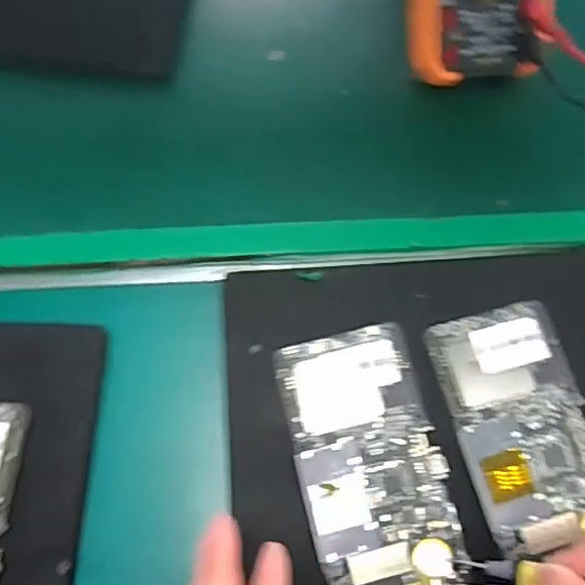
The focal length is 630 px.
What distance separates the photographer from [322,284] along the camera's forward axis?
0.376 m

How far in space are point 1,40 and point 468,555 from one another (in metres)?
0.438

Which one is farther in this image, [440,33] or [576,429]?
[440,33]

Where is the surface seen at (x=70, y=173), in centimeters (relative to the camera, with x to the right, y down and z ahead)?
(-14.0, -7.2, 43.4)

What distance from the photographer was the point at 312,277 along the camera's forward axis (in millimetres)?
378

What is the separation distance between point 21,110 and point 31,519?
10.33 inches

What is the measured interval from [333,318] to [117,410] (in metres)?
0.133

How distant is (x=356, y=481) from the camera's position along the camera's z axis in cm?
32.4

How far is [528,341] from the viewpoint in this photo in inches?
13.69

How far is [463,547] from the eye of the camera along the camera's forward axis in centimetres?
30.6

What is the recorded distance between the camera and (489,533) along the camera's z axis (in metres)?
0.311

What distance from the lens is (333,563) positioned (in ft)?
1.011

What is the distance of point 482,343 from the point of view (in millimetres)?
349

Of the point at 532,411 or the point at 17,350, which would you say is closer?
the point at 532,411

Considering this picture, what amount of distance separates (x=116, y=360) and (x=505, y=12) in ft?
1.008

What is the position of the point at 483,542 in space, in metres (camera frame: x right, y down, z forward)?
(0.100, 0.131, 0.309)

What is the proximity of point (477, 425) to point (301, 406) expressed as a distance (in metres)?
0.098

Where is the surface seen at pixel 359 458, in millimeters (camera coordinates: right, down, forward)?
(38, 91, 330)

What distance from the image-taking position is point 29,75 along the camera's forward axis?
0.457m

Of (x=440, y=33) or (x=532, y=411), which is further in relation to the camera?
(x=440, y=33)

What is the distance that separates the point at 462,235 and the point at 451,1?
13.4cm
